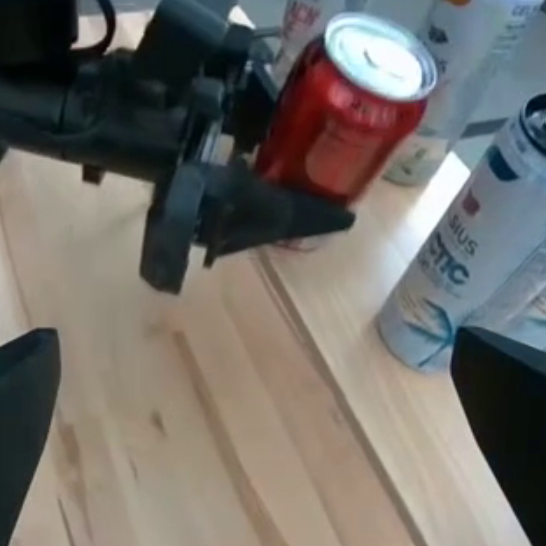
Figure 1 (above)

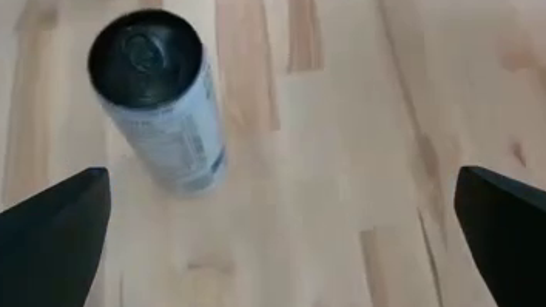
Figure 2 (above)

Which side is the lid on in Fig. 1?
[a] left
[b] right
b
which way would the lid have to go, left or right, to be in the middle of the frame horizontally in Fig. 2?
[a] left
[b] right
b
